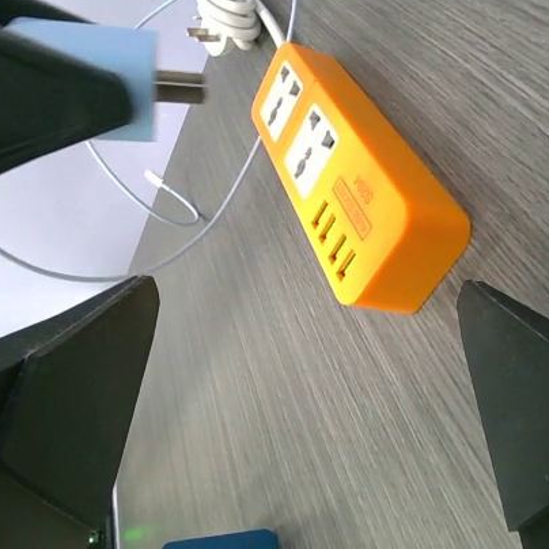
**Question:** Exceeds 100 mm in width: the orange power strip? Yes or no?
**Answer:** No.

